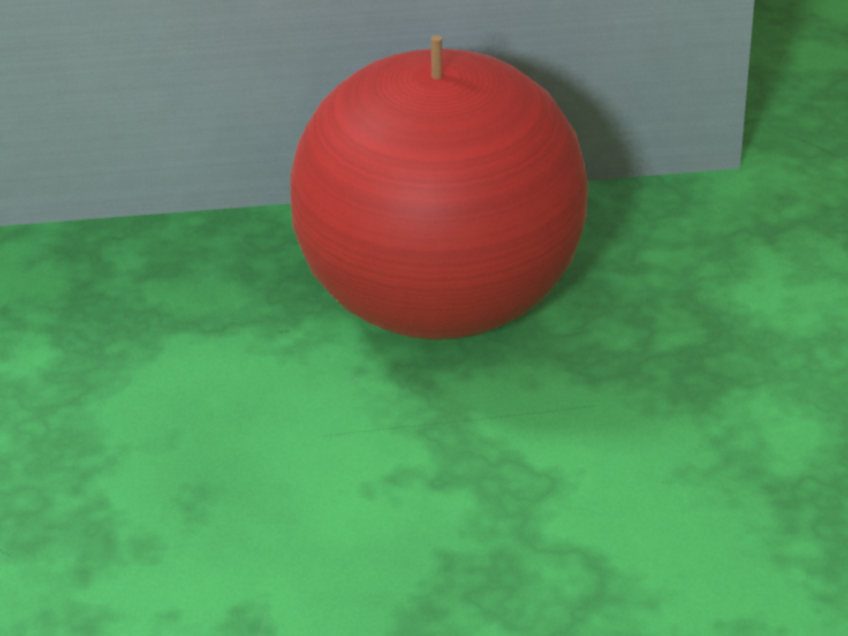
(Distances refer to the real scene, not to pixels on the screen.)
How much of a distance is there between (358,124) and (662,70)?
10.5 cm

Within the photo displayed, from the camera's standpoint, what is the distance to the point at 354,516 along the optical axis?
0.493m

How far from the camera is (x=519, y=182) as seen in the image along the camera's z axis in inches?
19.82

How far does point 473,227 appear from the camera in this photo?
50.0 centimetres

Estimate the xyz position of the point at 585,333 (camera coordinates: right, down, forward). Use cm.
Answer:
(3.9, 0.4, 54.3)

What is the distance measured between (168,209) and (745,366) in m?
0.159

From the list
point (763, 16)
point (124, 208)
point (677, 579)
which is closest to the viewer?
point (677, 579)

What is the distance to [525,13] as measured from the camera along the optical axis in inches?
22.14

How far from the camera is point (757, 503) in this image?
49.4 cm

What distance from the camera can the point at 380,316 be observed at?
1.705 feet

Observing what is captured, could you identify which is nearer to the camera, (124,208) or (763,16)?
(124,208)

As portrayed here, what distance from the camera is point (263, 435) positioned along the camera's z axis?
515 millimetres

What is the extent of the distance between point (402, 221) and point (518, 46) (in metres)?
0.088

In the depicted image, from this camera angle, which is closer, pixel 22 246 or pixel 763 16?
pixel 22 246

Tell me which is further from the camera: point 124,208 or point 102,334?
point 124,208

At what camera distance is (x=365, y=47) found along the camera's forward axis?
0.563 meters

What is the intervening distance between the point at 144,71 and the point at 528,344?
0.392 feet

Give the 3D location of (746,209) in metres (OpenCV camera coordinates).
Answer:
(0.085, -0.028, 0.584)

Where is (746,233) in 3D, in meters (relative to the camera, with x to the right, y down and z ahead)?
(0.084, -0.022, 0.575)

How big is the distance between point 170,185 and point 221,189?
1.3 centimetres

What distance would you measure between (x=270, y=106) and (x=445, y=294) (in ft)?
0.298

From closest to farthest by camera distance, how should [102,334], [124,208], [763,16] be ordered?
1. [102,334]
2. [124,208]
3. [763,16]

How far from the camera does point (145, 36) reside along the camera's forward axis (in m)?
0.554
